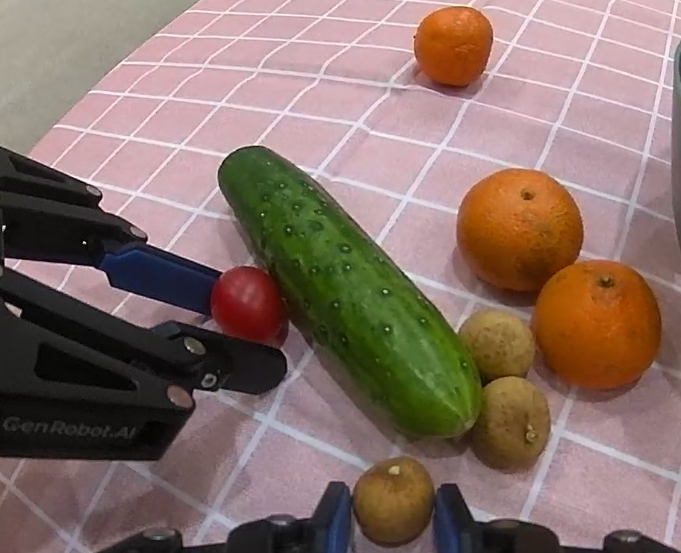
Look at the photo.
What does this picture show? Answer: Two black grippers with blue finger pads are at a small red fruit and a small brown fruit on a pink and white cloth, with a cucumber, orange fruits and more small brown fruits nearby.
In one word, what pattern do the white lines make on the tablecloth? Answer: Grid
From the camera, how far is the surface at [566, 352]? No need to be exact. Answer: Its depth is about 17 centimeters.
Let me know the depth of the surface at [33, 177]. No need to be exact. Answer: Looks like 17 centimeters.
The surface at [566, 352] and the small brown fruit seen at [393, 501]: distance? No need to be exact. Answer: Straight line: 7 centimeters.
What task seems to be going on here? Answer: Robot grippers seem to be picking up small pieces of produce from a table.
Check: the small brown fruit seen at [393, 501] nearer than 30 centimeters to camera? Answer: Yes.
